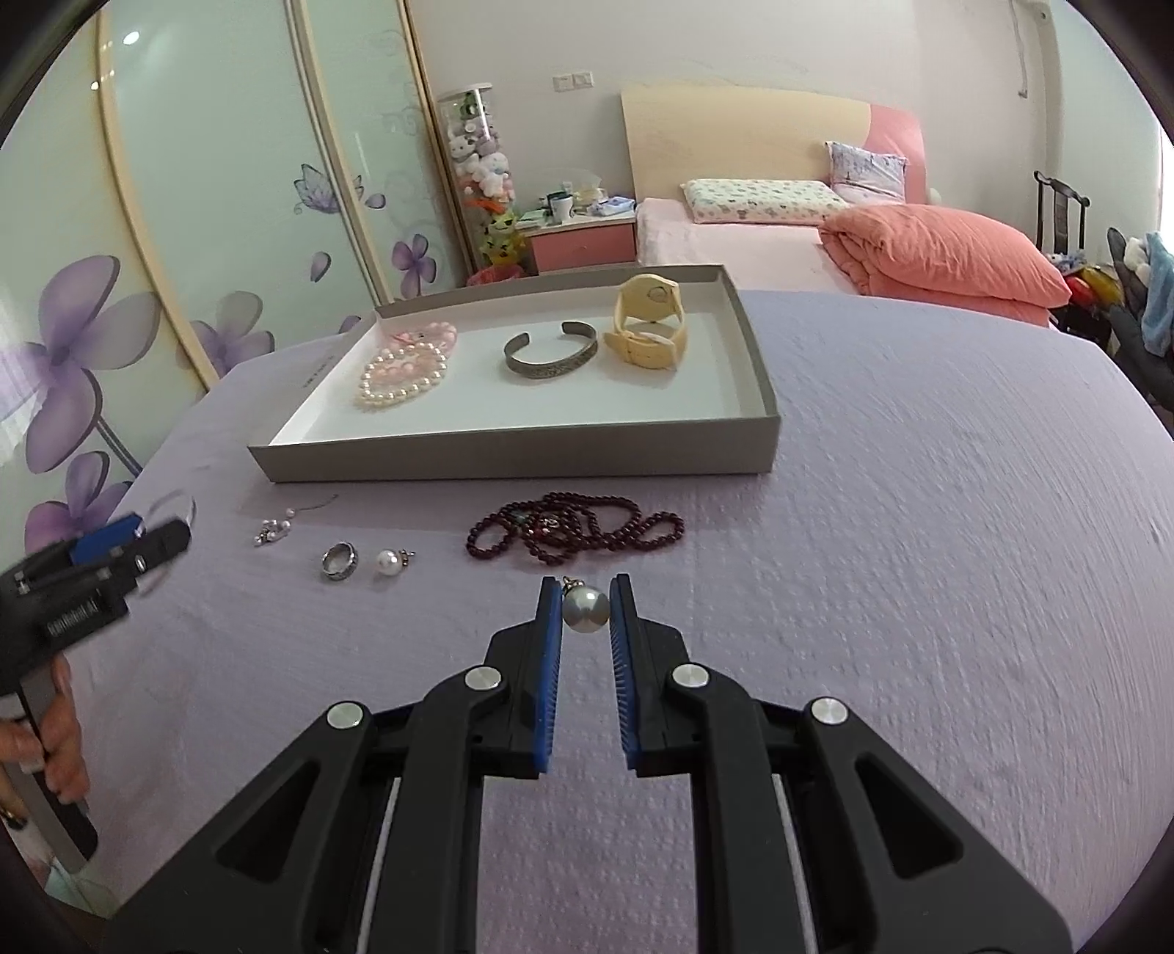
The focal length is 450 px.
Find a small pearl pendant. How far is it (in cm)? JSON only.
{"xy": [585, 607], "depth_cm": 11.9}
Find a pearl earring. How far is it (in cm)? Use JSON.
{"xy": [275, 531], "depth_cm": 23.3}
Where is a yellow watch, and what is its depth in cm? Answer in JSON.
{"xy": [646, 296], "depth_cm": 31.1}
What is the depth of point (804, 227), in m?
1.364
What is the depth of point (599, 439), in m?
0.204
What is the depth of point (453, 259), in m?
1.956
